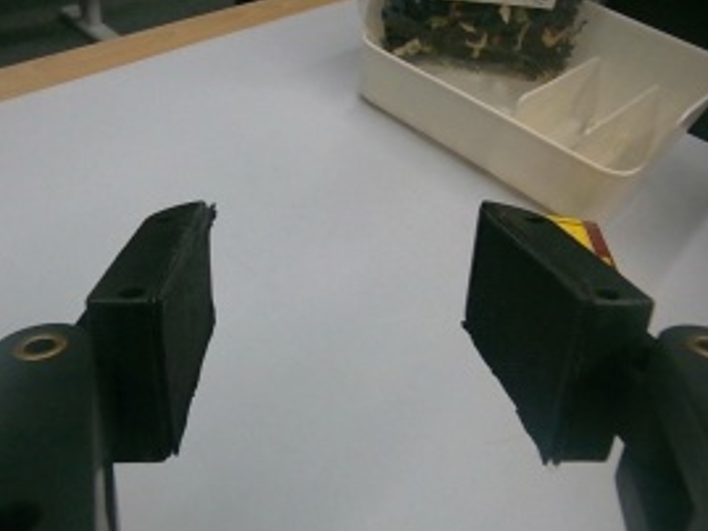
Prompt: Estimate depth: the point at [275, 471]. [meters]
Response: 0.239 m

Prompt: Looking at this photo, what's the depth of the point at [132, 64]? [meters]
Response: 0.444 m

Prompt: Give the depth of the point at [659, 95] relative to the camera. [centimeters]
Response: 43.8 cm

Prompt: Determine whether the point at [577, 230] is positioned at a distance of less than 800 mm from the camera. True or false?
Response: true

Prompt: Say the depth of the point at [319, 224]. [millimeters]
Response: 355 mm

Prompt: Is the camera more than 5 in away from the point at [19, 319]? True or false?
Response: true

